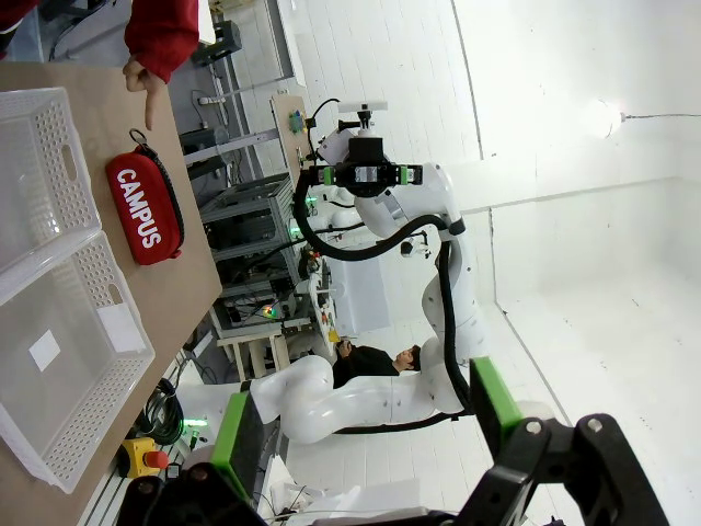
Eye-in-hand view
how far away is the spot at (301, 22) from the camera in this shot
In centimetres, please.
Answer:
Roughly 356.3cm.
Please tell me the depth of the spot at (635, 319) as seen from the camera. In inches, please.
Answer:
About 133.5in from the camera.
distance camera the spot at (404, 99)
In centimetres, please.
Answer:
Roughly 380.7cm from the viewpoint.
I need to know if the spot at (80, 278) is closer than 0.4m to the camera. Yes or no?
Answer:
no
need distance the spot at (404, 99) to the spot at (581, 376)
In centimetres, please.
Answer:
roughly 316.3cm
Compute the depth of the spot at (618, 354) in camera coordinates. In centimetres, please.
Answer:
Maybe 305.8cm.
